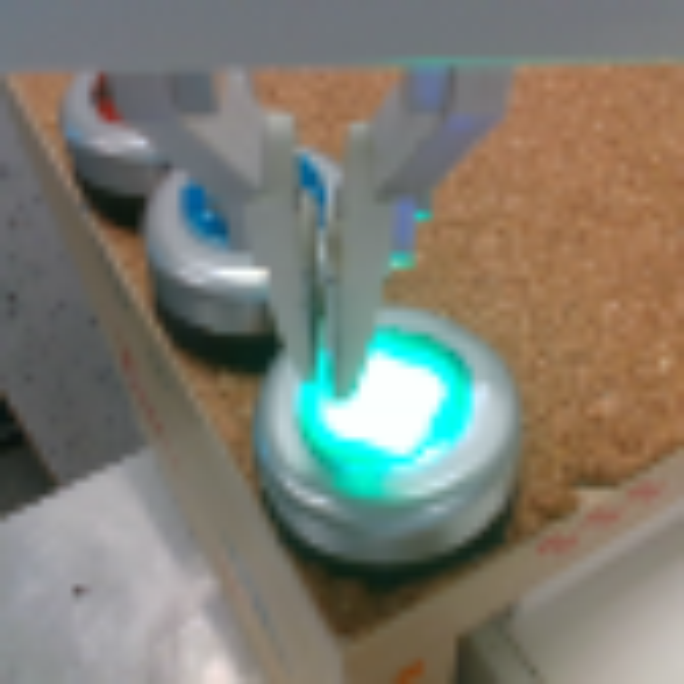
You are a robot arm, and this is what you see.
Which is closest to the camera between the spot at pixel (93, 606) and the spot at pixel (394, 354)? spot at pixel (394, 354)
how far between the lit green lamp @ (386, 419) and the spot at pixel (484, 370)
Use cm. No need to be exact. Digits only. 3
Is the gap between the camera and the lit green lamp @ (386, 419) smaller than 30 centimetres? yes
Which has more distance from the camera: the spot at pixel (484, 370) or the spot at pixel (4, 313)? spot at pixel (4, 313)
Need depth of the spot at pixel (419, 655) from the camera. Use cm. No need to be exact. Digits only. 24
